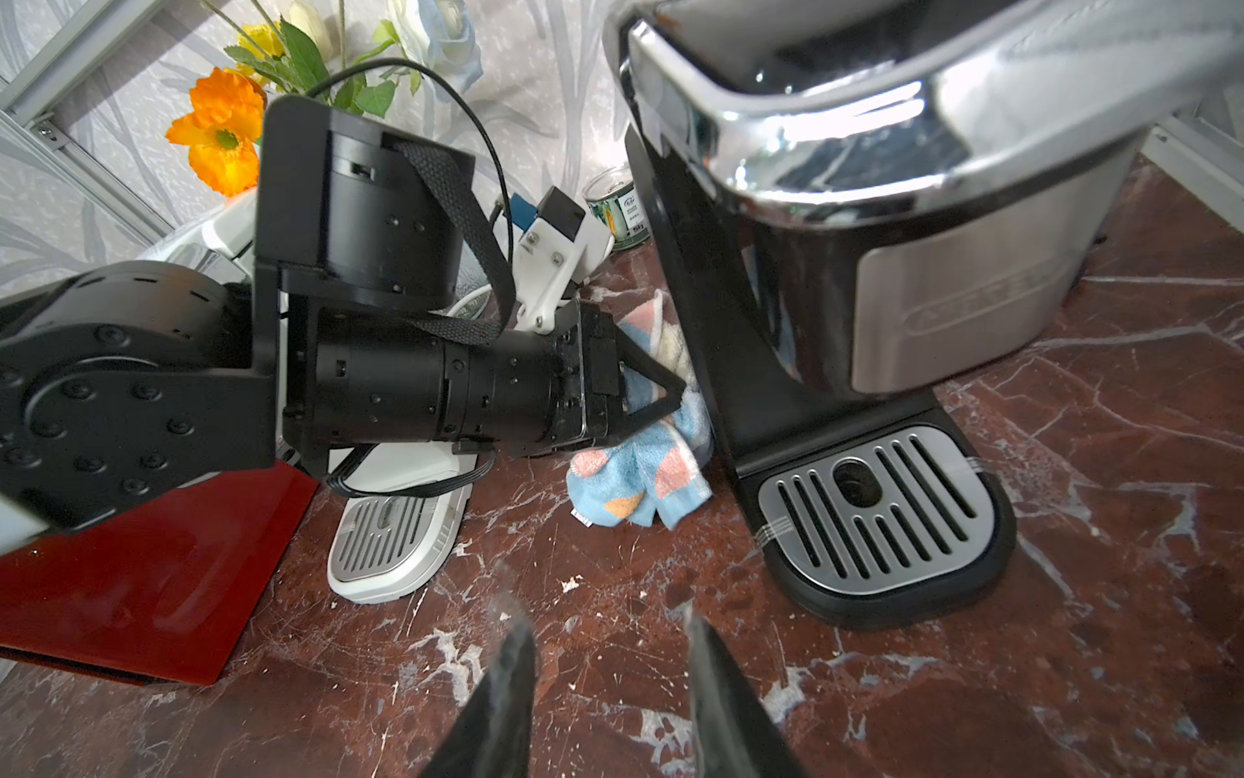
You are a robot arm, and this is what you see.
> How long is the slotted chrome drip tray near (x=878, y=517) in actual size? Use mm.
101
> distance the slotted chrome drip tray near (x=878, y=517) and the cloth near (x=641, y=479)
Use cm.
12.4
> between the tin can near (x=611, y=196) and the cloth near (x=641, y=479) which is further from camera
tin can
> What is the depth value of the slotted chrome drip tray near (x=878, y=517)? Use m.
0.224
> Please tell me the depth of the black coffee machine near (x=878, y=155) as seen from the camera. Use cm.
6.8
